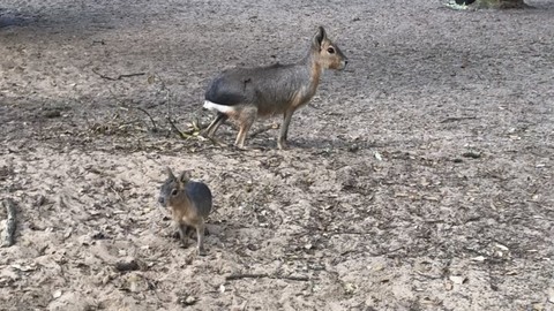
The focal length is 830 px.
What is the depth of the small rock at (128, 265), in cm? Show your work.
Endpoints: (114, 267), (139, 264)
Physical span: about 12.8 cm
Span in pixels = sqrt((139 - 114)^2 + (267 - 264)^2) = 25 px
Distance from the camera = focal length * physical span / span in pixels = 830 * 12.8 / 25 = 425.0 cm
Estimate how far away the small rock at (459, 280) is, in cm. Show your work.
Endpoints: (448, 278), (466, 280)
Physical span: about 9.2 cm
Span in pixels = sqrt((466 - 448)^2 + (280 - 278)^2) = 18 px
Distance from the camera = focal length * physical span / span in pixels = 830 * 9.2 / 18 = 424.2 cm
